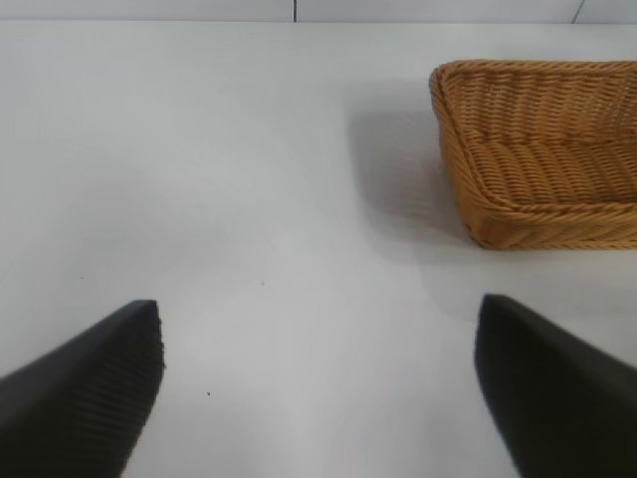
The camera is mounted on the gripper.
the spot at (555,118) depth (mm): 525
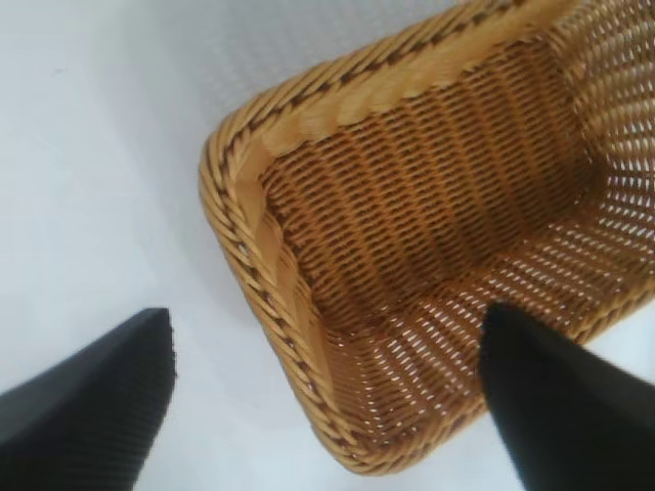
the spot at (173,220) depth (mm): 294
